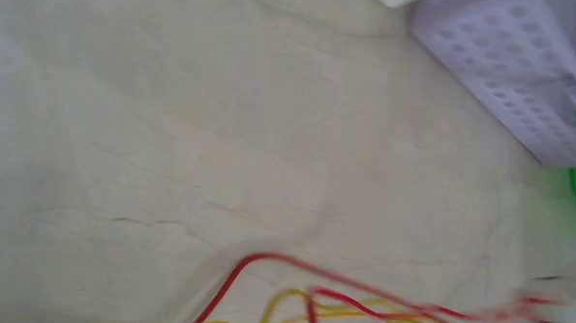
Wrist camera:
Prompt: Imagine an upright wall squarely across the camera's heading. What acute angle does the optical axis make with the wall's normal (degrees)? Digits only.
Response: 56

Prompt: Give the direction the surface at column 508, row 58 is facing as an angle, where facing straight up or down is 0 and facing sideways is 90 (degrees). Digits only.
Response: 82

